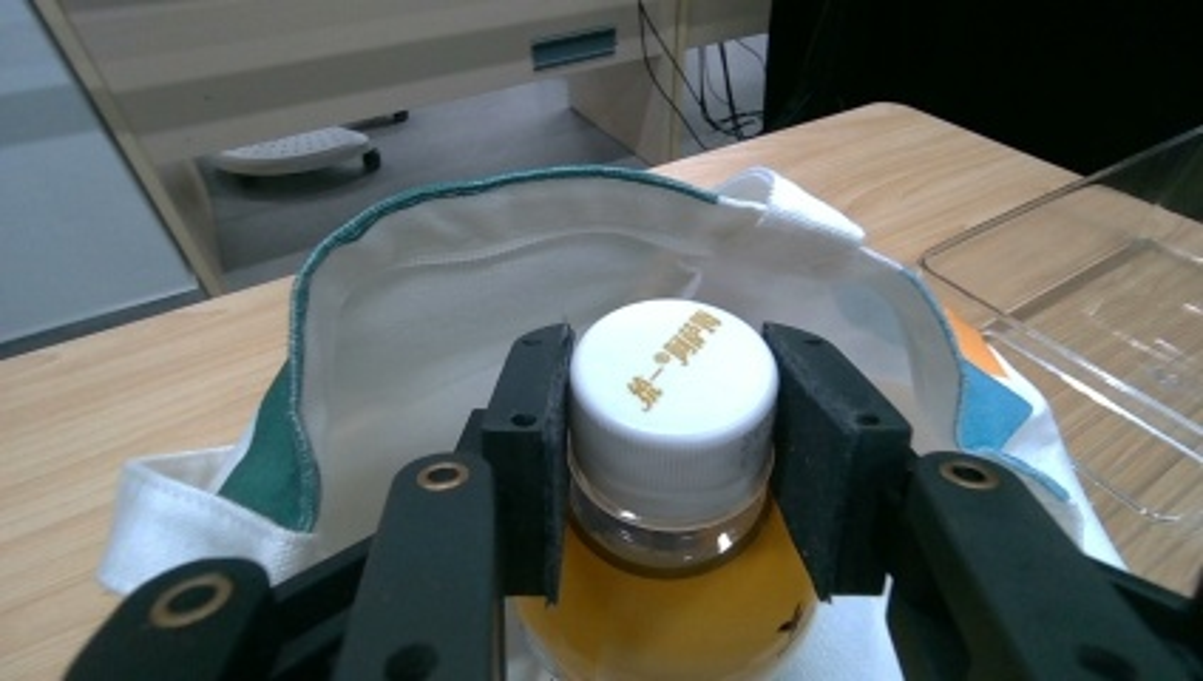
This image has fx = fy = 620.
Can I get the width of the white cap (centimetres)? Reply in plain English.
2.5 centimetres or so.
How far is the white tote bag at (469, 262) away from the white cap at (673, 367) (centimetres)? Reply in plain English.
7.8 centimetres
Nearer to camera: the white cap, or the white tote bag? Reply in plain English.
The white cap is closest.
